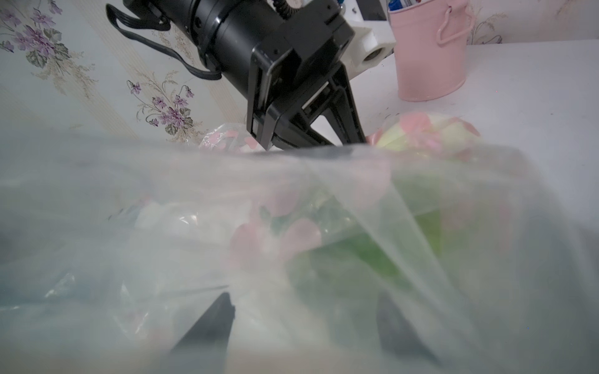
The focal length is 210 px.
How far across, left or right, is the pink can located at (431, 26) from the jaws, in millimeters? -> Close to 159 millimeters right.
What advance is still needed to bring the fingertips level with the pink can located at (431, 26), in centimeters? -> It's 25.5 centimeters.
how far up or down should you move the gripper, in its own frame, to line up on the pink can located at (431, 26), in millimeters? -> Shift 137 millimeters up.
